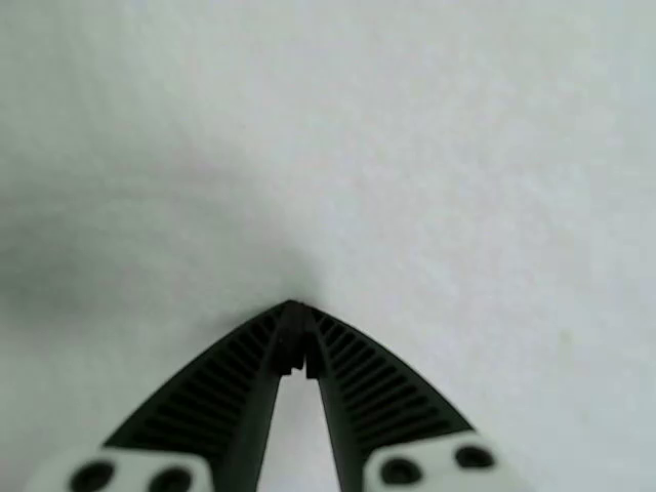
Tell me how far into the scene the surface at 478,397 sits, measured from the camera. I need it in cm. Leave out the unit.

17

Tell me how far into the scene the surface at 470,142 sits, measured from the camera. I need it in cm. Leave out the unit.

13

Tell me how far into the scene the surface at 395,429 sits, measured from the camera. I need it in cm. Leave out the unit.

9

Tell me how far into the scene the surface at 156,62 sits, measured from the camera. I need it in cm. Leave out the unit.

11

